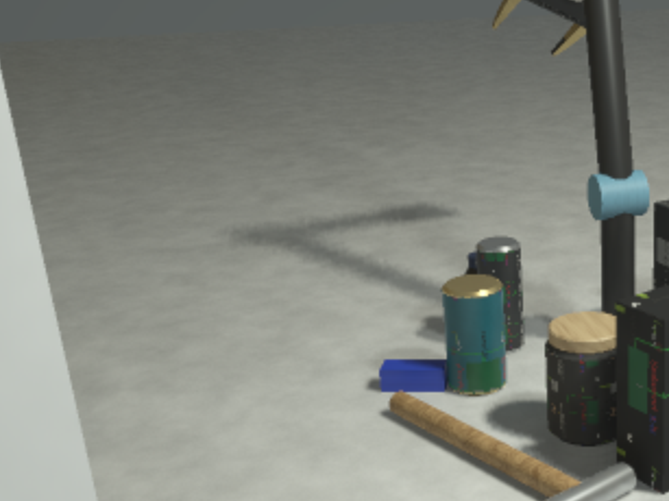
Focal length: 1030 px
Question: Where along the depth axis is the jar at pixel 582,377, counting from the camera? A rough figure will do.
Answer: 95 centimetres

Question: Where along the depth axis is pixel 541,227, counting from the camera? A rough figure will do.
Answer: 170 centimetres

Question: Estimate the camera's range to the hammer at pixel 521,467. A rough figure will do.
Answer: 91 centimetres

